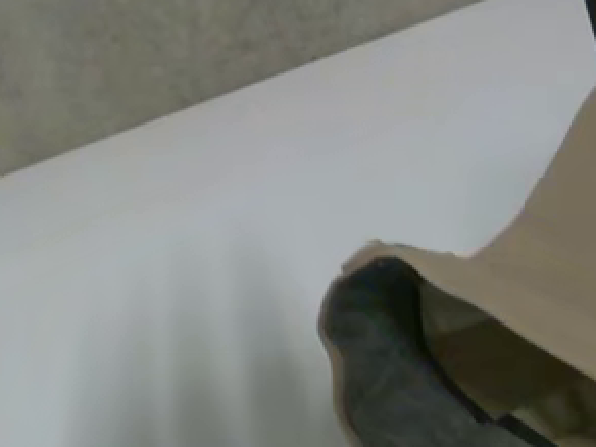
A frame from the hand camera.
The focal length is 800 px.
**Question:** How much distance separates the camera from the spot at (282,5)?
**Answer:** 0.589 meters

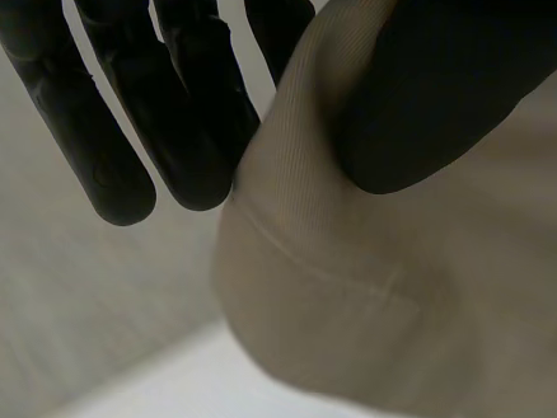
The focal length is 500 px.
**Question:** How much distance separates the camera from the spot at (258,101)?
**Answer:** 0.614 meters

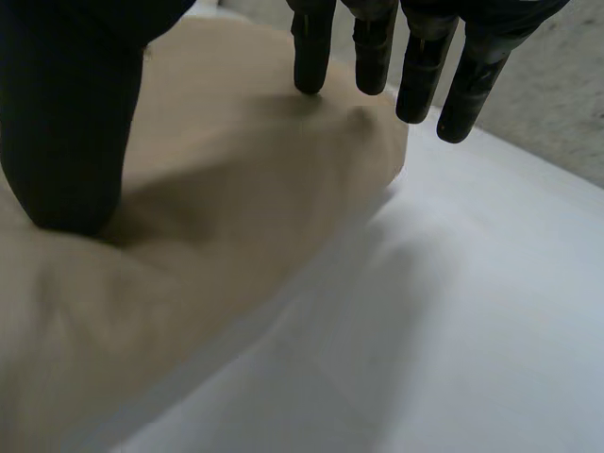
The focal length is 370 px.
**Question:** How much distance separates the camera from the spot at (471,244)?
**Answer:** 0.335 meters

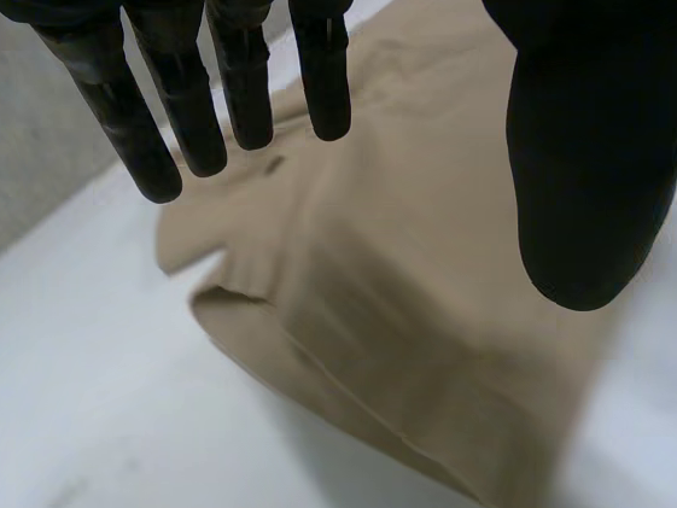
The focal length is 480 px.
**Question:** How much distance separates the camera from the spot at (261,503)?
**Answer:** 0.217 meters

